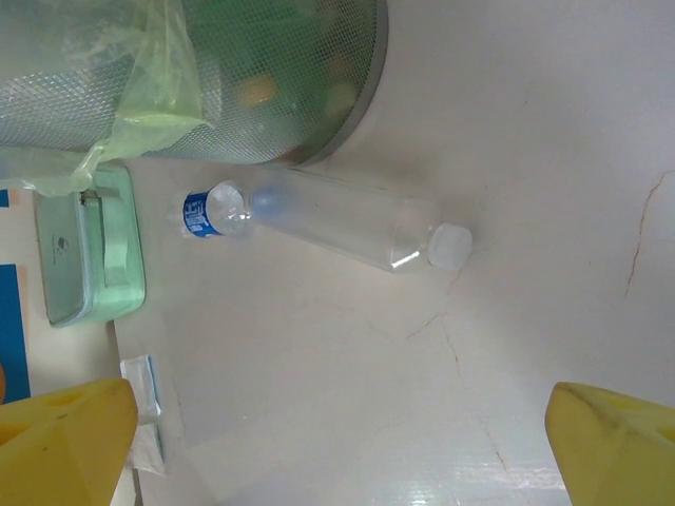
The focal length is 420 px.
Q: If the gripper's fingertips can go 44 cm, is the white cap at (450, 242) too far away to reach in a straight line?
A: No
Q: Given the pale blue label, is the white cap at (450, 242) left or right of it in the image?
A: Right
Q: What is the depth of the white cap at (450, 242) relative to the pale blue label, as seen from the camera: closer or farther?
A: Closer
